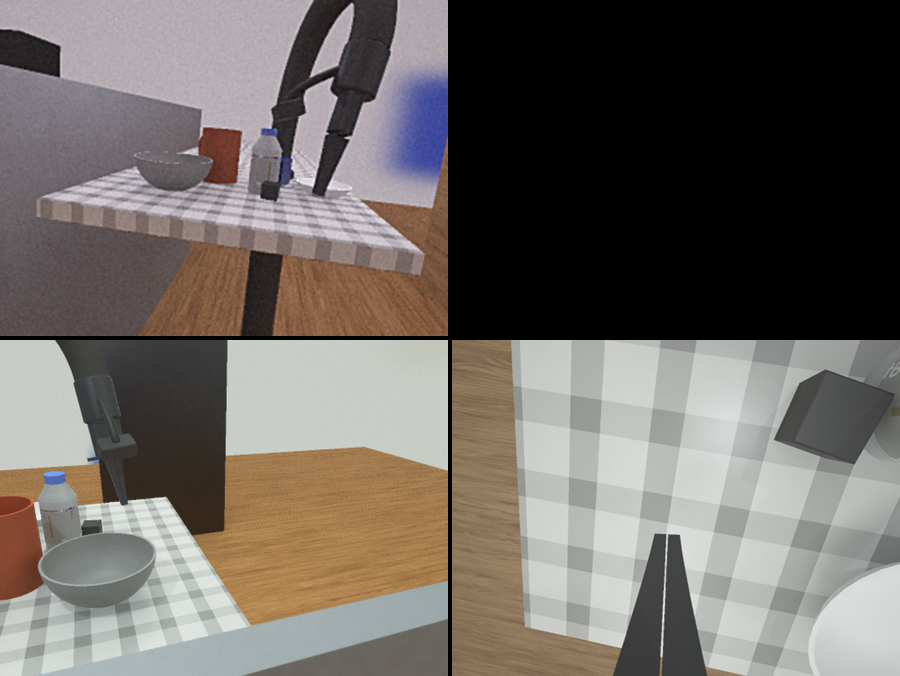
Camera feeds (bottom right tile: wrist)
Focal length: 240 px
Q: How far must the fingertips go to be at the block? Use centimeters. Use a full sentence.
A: The gap from the gripper tips to the block is around 9.2cm.
